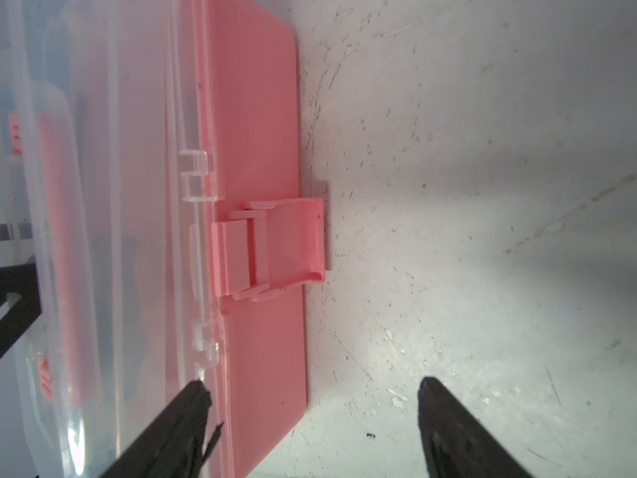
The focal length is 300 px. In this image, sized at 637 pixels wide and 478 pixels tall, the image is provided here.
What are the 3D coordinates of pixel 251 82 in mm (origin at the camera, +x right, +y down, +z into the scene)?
(-36, -77, 152)

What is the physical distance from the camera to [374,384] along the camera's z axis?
7.05 inches

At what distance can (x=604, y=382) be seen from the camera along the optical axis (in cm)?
11.8

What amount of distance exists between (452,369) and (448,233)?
0.063 m

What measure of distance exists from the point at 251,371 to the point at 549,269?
14.8 cm

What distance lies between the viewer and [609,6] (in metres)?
0.104

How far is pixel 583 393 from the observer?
12.2 centimetres

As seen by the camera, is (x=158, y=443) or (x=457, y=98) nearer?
(x=158, y=443)

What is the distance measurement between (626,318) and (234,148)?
0.171 metres

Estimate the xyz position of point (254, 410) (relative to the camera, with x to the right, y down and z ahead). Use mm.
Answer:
(-36, 90, 170)

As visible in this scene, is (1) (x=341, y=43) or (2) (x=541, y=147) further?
(1) (x=341, y=43)

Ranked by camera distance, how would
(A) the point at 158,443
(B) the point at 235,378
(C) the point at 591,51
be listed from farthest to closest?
(B) the point at 235,378, (C) the point at 591,51, (A) the point at 158,443

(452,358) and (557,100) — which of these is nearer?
(557,100)

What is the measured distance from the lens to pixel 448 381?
0.153m

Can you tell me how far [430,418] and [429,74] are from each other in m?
0.133

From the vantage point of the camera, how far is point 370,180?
16.3 centimetres

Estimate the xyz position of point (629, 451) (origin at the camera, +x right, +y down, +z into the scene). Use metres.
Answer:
(0.115, 0.073, 0.117)

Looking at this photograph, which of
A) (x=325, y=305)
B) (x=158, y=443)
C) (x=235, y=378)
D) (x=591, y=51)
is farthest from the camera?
(x=325, y=305)

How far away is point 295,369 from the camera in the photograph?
0.201 metres

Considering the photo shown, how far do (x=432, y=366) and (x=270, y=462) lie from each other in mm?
174

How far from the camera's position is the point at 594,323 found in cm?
11.8

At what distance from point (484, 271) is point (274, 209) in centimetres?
10.5

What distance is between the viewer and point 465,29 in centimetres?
12.9
